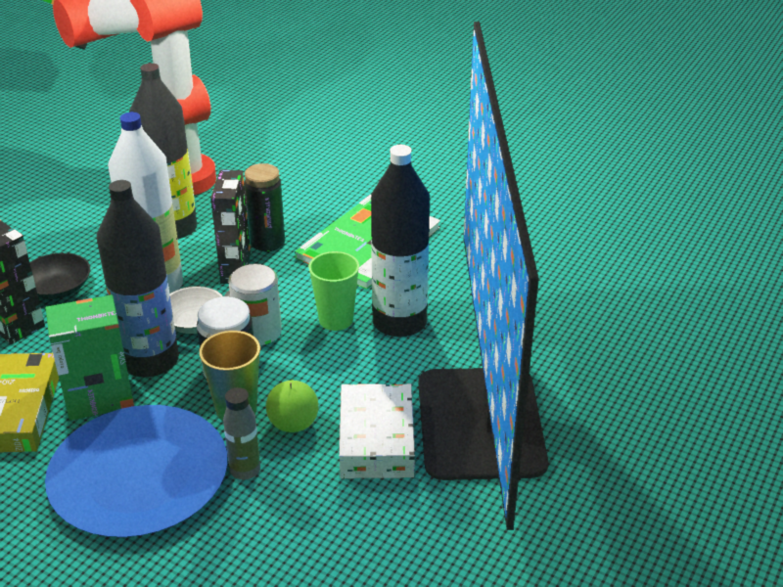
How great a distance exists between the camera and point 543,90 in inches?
94.81

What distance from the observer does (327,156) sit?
86.17 inches

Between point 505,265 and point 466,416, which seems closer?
point 505,265

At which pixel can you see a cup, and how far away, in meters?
(231,355), 1.599 meters

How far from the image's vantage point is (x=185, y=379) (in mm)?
1671

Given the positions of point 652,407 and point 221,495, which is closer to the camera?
point 221,495

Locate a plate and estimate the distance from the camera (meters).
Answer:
(136, 471), 1.517 meters

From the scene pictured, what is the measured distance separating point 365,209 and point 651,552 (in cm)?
85.2

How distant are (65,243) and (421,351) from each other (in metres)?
0.684

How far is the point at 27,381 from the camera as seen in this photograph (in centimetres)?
161.2

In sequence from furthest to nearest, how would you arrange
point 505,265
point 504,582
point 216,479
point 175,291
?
point 175,291 > point 216,479 > point 504,582 > point 505,265

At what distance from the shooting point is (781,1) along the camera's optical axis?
9.146 feet

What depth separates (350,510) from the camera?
146.7cm

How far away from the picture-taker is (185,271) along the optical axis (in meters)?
1.886

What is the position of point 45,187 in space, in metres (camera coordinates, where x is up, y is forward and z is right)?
(0.200, 2.097, -0.651)

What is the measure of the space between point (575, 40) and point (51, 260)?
1354mm

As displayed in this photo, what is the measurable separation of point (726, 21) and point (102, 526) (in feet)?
6.497

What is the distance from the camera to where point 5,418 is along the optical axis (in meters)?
1.551

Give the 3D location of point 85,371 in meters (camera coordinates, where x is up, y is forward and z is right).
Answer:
(-0.109, 1.556, -0.427)
